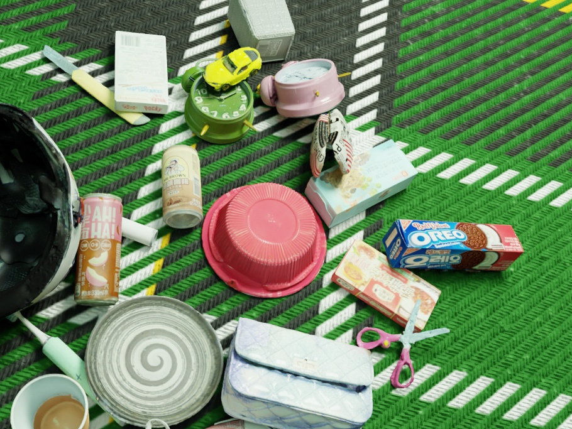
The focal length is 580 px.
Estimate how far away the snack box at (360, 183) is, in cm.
92.9
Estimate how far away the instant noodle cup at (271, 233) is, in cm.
85.5
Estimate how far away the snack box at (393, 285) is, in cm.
87.0
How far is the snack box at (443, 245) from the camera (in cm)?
88.9
